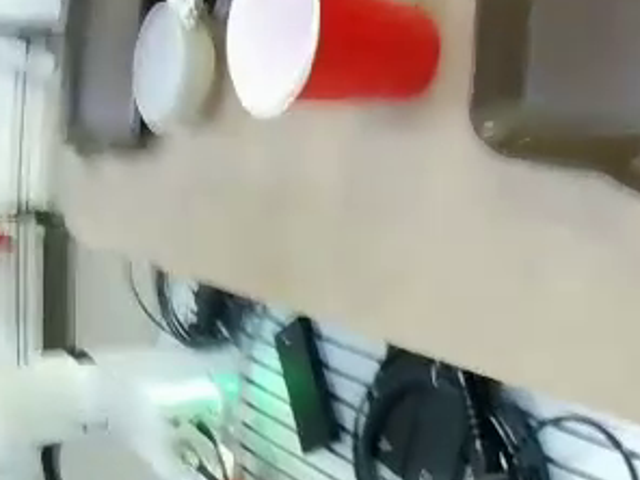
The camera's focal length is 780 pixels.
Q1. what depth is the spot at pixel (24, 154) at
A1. 381.2 cm.

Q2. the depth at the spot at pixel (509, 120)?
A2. 42.9 cm.

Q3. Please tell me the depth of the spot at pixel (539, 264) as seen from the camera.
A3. 42.5 cm.

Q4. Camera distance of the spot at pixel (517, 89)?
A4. 43.1 cm.

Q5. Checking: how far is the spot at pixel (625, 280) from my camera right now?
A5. 37.8 cm.

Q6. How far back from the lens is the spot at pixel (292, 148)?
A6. 63.0 cm.

